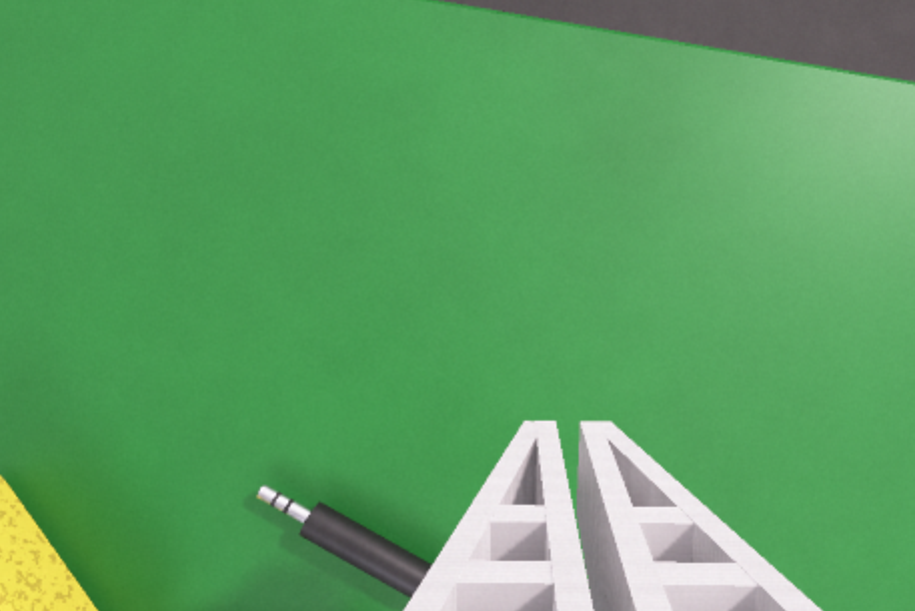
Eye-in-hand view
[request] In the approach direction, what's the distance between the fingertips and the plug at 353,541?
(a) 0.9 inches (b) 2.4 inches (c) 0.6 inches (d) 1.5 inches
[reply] (d) 1.5 inches
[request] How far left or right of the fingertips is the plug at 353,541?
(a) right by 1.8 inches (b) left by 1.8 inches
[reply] (b) left by 1.8 inches
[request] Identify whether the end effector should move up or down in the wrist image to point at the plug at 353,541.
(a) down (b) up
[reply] (a) down
